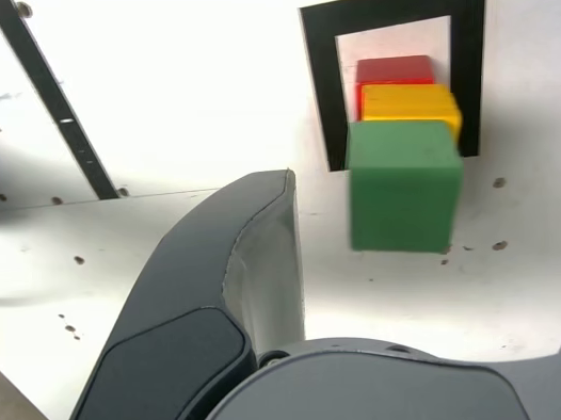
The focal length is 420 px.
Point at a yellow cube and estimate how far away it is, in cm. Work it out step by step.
Position in the image: (384, 100)
Edge pixels: (362, 93), (460, 115)
Span in pixels = sqrt((460 - 362)**2 + (115 - 93)**2) = 100 px
Real span ~ 4.7 cm
Distance from the camera = focal length * real span / span in pixels = 420 * 4.7 / 100 = 19.7 cm
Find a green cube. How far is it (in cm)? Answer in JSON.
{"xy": [403, 161], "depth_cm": 14.4}
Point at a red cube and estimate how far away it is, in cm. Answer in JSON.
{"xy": [405, 68], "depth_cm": 22.1}
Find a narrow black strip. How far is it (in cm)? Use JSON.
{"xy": [2, 6], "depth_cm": 25.4}
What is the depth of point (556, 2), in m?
0.212
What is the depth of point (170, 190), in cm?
31.9
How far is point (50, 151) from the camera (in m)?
0.314
